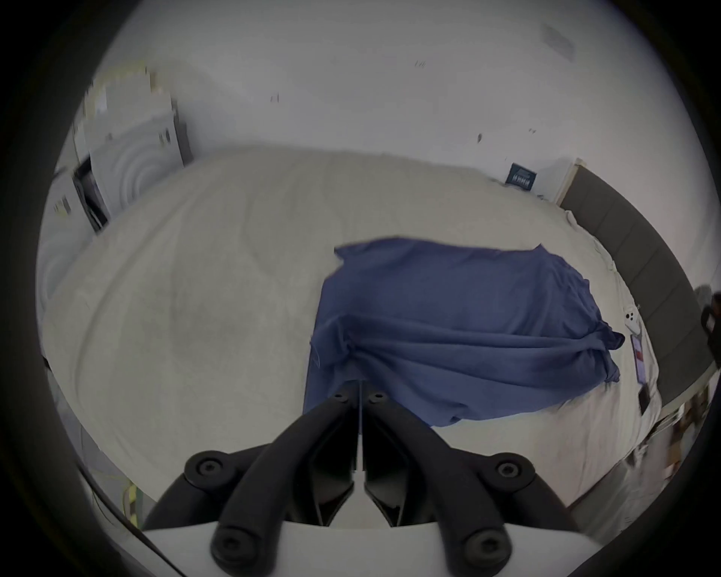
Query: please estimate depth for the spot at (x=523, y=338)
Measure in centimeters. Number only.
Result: 24.2
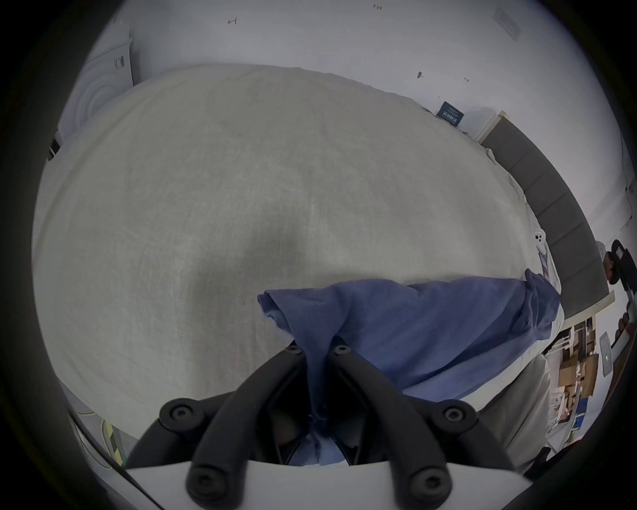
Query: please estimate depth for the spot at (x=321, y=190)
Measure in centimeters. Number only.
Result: 19.6
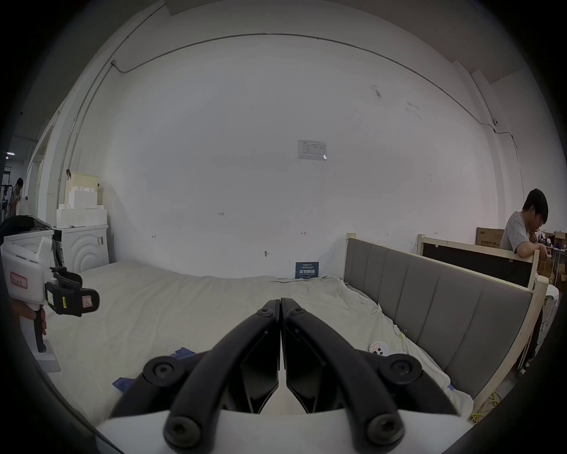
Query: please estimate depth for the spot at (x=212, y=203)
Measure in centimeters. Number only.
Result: 117.3
